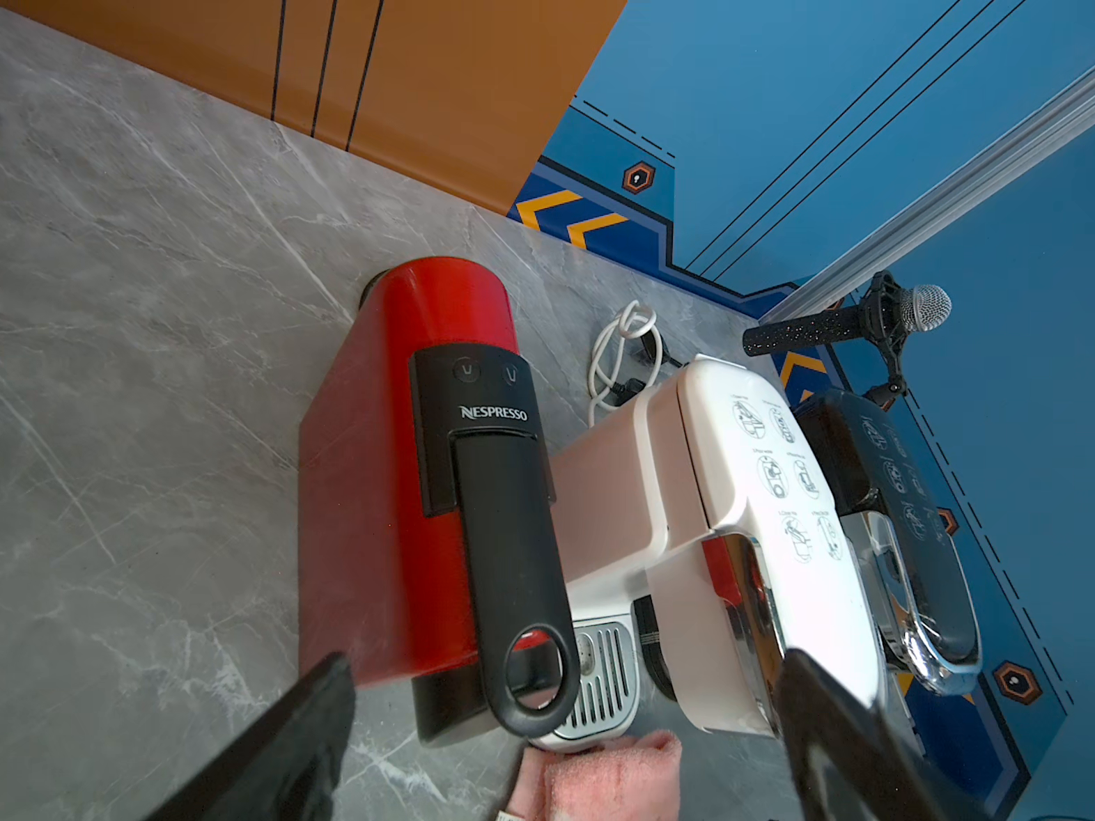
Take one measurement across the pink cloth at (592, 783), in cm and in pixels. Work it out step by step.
Actual size ≈ 12.5 cm
Endpoints: (516, 783), (678, 783)
Size in pixels = 678 - 516 = 162 px
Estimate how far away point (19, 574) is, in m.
0.249
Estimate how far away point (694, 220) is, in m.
0.712
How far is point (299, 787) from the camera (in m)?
0.079
